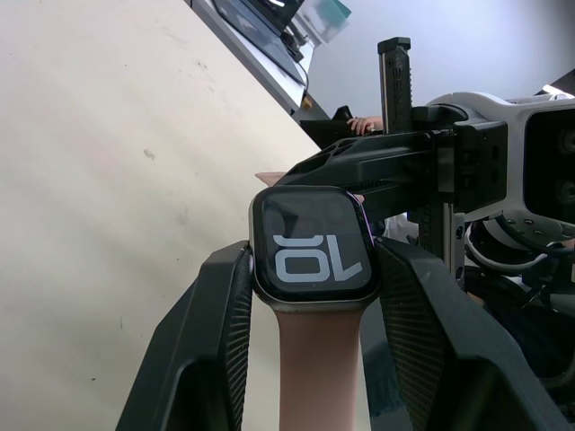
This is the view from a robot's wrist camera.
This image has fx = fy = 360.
[request] Give the depth of point <120, 92> relative to the camera. Use inches.
[reply] 11.0 inches.
[request] point <327, 295> further than 2.4 inches from cam
(yes/no)
[reply] Yes.
[request] Is the gap between the camera and point <84, 164> smaller than 10 inches? (yes/no)
[reply] Yes.
